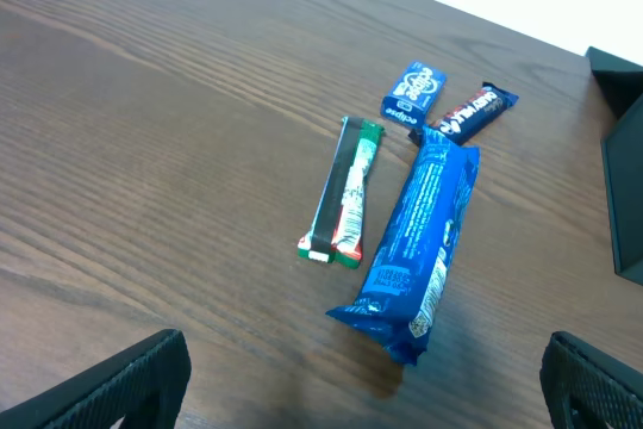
For a straight-on approach to the small blue packet seen at (411, 97), what lateral and vertical repositioning does the gripper need first (cm)? Round it. Don't use digits.
Answer: four centimetres to the right, two centimetres up
Along the viewing direction, how far away is the small blue packet seen at (411, 97) (cm)? Round it. Don't use digits.
Answer: thirty-four centimetres
